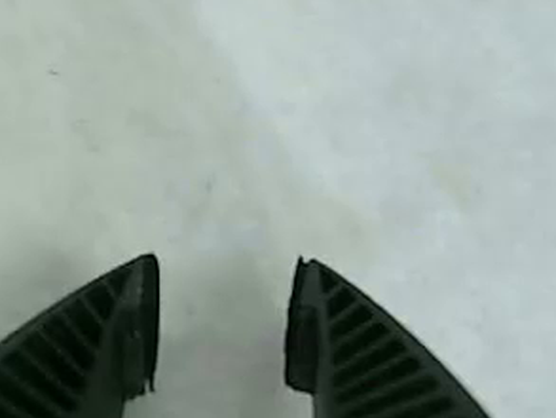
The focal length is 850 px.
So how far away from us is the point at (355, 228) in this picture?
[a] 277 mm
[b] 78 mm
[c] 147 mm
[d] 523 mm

[c]

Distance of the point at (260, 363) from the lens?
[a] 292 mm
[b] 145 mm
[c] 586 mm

[b]

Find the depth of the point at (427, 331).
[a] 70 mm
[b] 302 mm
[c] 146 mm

[c]

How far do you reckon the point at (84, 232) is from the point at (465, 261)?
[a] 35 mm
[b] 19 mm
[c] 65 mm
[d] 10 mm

[c]

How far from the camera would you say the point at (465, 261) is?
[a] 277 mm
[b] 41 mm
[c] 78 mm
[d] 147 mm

[d]

